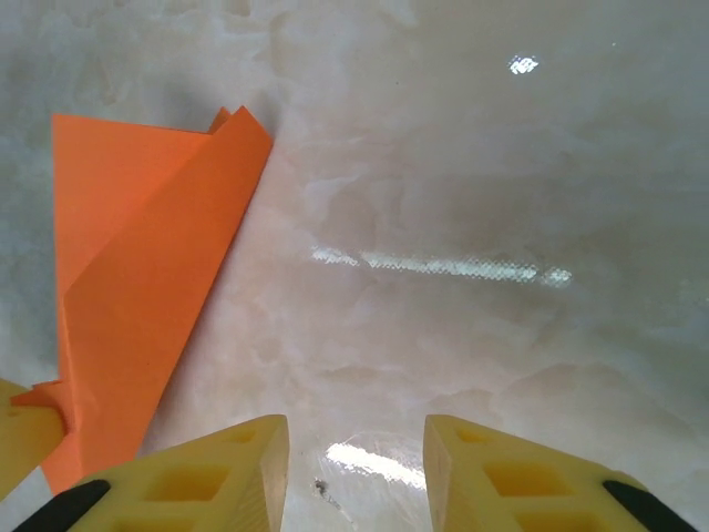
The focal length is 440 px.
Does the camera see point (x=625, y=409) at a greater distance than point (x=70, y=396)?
no
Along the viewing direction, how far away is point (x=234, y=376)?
17.6 cm
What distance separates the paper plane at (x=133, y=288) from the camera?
15.4 cm
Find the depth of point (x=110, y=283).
14.9 cm
